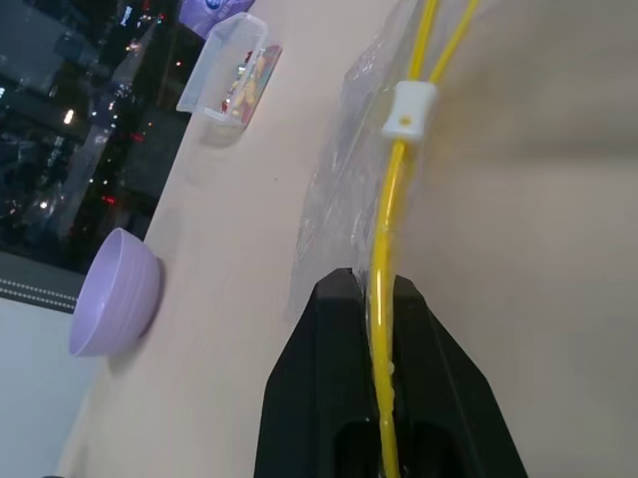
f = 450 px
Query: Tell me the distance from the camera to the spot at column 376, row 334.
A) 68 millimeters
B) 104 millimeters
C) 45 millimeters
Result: A) 68 millimeters
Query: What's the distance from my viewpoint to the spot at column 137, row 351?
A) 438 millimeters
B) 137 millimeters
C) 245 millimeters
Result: A) 438 millimeters
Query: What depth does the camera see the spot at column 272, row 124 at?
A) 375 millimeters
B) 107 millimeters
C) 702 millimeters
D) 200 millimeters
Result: A) 375 millimeters
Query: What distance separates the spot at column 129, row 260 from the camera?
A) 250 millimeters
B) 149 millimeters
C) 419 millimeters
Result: C) 419 millimeters
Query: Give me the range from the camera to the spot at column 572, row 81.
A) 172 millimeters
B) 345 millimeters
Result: A) 172 millimeters
